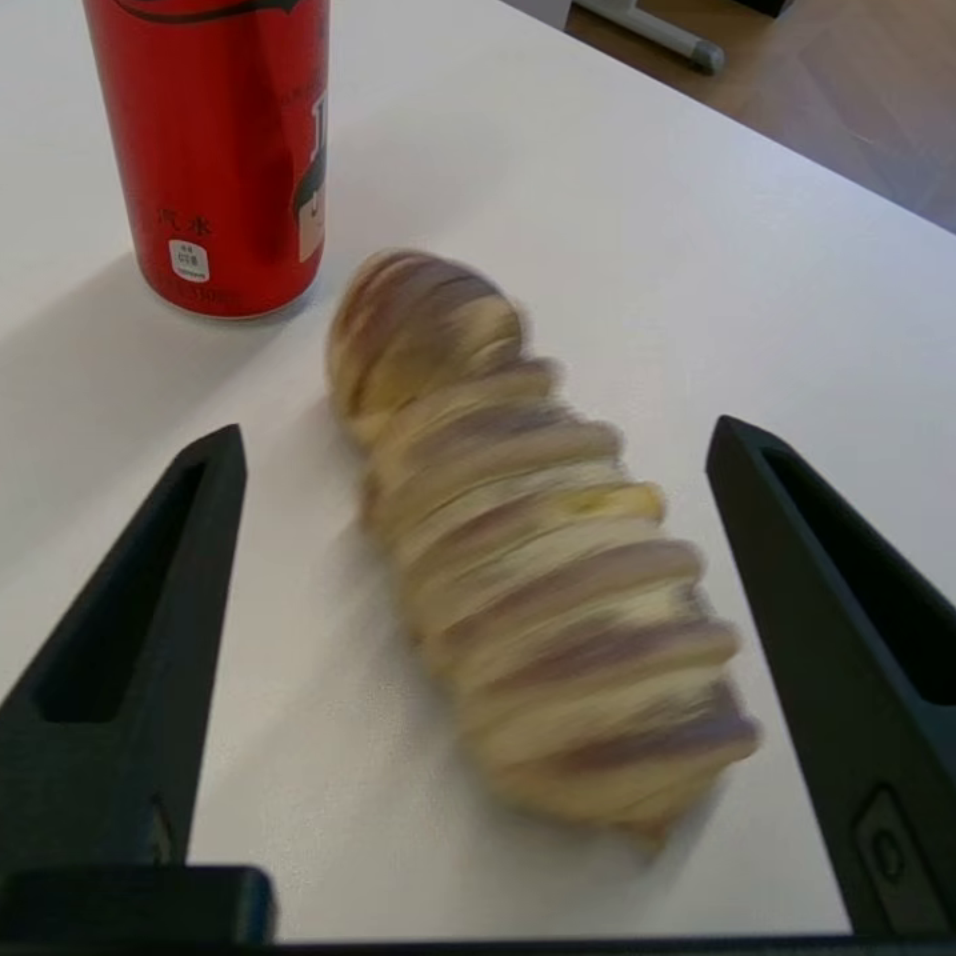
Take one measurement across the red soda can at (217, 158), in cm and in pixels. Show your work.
True span ≈ 5.3 cm
Opposite edges: (116, 158), (326, 158)
Apparent span = 326 − 116 = 210 px
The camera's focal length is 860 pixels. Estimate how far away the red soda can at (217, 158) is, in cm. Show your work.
Distance = focal length × true span / apparent span = 860 × 5.3 / 210 = 21.7 cm
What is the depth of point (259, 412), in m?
0.24
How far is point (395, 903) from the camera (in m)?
0.17
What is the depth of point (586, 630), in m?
0.16
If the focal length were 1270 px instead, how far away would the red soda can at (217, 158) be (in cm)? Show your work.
Distance = focal length × true span / apparent span = 1270 × 5.3 / 210 = 32.1 cm
